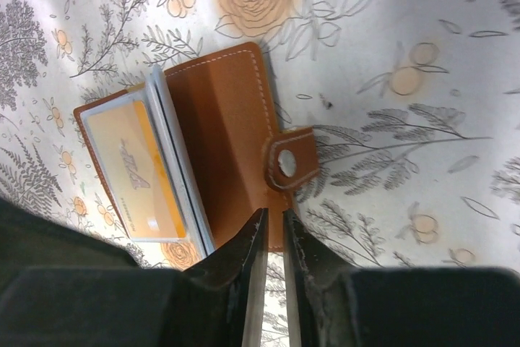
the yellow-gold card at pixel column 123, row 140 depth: 0.167 metres
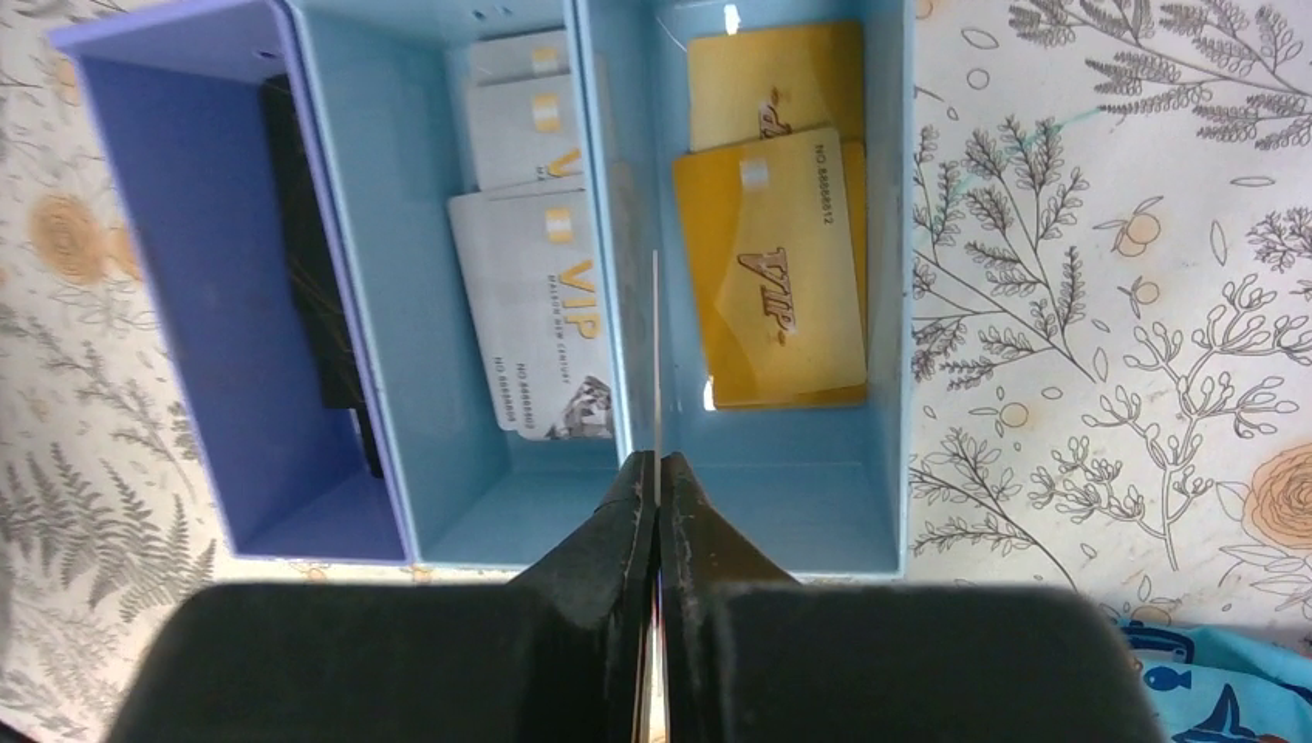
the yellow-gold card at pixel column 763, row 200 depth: 0.218 metres
